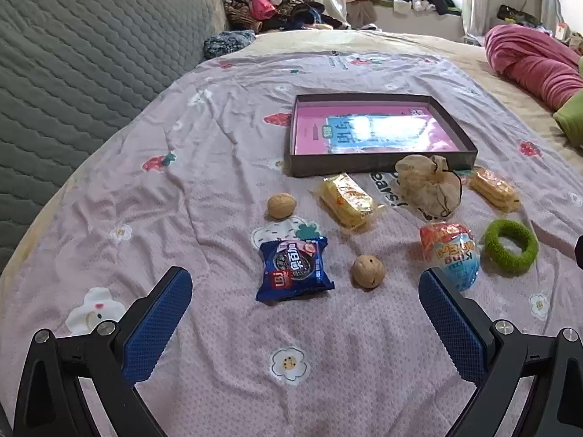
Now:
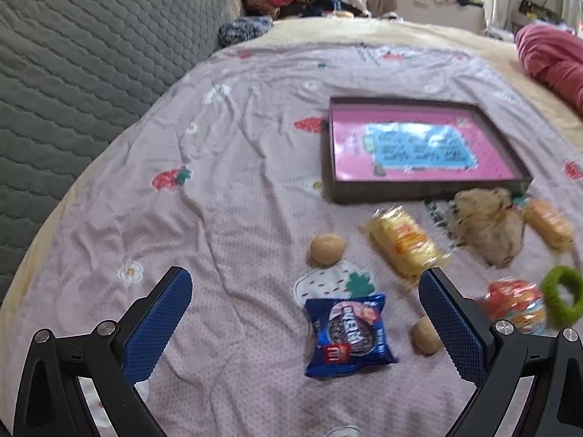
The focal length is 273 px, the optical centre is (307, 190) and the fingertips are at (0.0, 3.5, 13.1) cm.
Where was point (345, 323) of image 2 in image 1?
[289, 255]
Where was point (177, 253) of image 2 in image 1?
[161, 216]
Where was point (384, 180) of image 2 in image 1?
[334, 154]
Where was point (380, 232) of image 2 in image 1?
[326, 192]
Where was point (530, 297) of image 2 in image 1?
[455, 231]
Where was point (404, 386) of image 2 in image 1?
[342, 311]
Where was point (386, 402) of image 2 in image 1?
[325, 325]
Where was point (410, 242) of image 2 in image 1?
[351, 197]
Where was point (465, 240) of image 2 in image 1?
[405, 200]
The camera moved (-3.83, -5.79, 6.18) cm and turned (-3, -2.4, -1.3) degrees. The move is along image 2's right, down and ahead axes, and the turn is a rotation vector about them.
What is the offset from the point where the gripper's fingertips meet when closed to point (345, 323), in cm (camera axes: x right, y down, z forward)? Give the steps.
In image 1: (289, 255)
Lens distortion: too large to triangulate
Estimated depth ≈ 19.7 cm
Right of the camera ≈ 3.0 cm
Down from the camera ≈ 10.6 cm
From the fingertips = (right, down, depth) - fingertips = (3.0, 10.6, 19.7) - (0.0, 3.5, 13.1) = (3.0, 7.1, 6.6) cm
Between the fingers? no
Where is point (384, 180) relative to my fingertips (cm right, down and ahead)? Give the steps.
In image 1: (334, 154)
Lens distortion: small
Without the rotation = (334, 154) rotated by (3, 2.4, 1.3) degrees = (347, 140)
Disparity in y = 140 - 180 = -40 px
Pixels from centre = 140 - 190 = -50 px
Depth = (focal length · move down - pixels from centre · move ahead) / disparity = (273 · (-5.79) - (-50) · 6.18) / (-40) = (-1580.67 - (-309)) / (-40) = -1271.67 / (-40) = 31.8 cm
Right of the camera ≈ 9.2 cm
Down from the camera ≈ -1.2 cm
From the fingertips = (right, down, depth) - fingertips = (9.2, -1.2, 31.8) - (0.0, 3.5, 13.1) = (9.2, -4.7, 18.7) cm
Between the fingers? no
